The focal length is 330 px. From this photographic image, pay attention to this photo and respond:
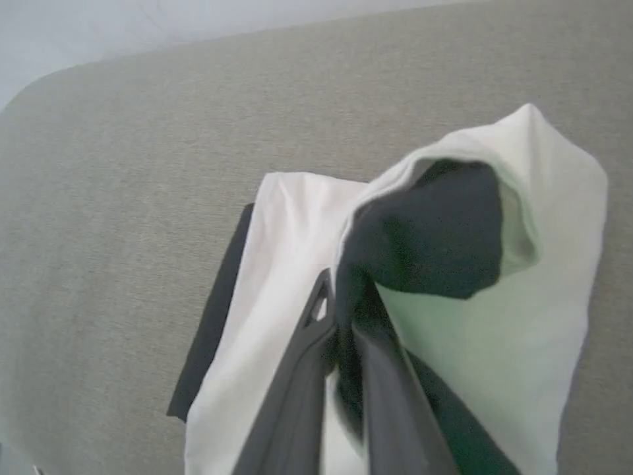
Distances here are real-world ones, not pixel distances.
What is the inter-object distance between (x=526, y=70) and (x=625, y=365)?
0.696 feet

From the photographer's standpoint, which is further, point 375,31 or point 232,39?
point 232,39

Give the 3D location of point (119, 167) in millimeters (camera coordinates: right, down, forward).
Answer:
(-194, -69, 335)

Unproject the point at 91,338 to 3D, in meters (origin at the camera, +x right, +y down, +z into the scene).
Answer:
(-0.176, 0.080, 0.267)

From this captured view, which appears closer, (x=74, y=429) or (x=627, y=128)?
(x=627, y=128)

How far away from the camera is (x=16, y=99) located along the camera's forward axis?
565 millimetres

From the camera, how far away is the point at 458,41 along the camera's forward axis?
10.66 inches

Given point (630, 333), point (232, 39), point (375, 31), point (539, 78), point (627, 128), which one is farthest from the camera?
point (232, 39)

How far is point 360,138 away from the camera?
25.2 centimetres

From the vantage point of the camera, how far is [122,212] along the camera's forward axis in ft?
0.995

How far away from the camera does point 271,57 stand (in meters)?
0.346

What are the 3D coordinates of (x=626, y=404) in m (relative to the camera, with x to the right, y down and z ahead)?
(0.149, 0.081, 0.141)

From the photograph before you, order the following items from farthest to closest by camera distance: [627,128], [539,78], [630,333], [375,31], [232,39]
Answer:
[232,39]
[375,31]
[539,78]
[627,128]
[630,333]

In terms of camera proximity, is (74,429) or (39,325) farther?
(39,325)

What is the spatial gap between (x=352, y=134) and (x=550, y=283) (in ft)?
0.558

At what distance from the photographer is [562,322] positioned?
0.514 feet

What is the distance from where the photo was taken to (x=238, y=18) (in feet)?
1.710

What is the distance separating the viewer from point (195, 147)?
30.8cm

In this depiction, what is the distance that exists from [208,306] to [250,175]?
107mm

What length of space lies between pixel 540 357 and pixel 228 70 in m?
0.377

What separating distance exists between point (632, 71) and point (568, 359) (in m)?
0.216

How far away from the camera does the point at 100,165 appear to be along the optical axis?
0.349m

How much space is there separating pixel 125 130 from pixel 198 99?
91 mm
